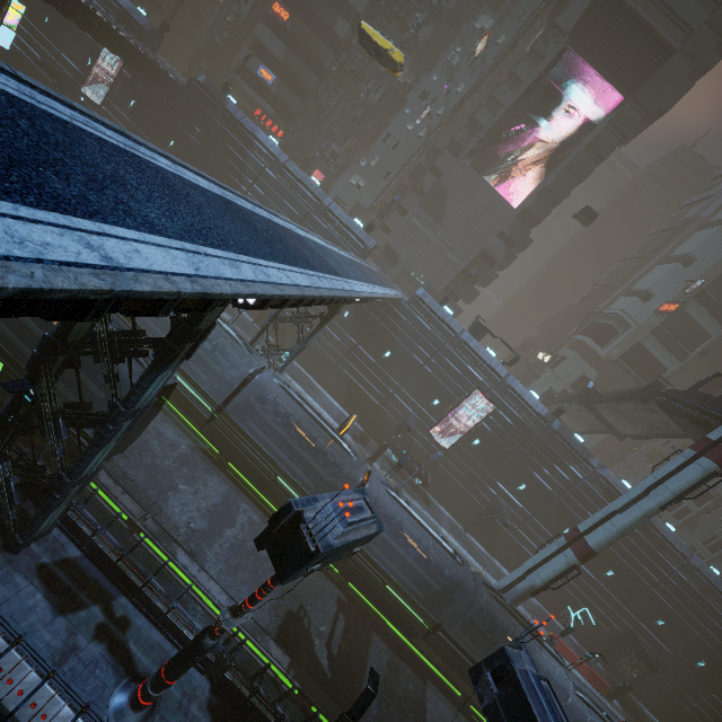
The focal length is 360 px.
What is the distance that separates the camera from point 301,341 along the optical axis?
73.9ft

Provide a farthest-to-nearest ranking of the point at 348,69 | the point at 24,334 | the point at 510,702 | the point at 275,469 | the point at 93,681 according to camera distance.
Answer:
the point at 348,69 → the point at 275,469 → the point at 24,334 → the point at 93,681 → the point at 510,702

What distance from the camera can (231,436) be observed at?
19.9m

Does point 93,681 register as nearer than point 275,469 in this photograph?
Yes

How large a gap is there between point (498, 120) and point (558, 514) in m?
43.3

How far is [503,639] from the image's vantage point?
20703mm

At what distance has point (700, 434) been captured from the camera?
25.7m

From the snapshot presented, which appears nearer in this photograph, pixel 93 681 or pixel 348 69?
pixel 93 681

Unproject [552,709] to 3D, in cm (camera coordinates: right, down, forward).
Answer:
(418, 760, 788)

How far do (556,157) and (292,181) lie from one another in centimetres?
4443

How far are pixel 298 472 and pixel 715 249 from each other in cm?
5746

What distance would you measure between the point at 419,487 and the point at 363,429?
315 inches

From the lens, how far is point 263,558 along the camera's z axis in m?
18.5

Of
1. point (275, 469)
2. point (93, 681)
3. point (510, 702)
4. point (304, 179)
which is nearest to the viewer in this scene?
point (510, 702)

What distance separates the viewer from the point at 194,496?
60.1ft

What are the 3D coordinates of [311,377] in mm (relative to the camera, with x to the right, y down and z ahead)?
(-5064, 1688, 37250)

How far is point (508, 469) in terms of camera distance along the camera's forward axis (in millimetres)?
35031

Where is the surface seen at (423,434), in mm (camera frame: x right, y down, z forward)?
(6238, 7362, 35969)

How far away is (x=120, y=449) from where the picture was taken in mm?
15523

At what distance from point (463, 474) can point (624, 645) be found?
2205cm

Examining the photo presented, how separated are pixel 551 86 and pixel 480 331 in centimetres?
4253

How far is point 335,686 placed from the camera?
1636 cm
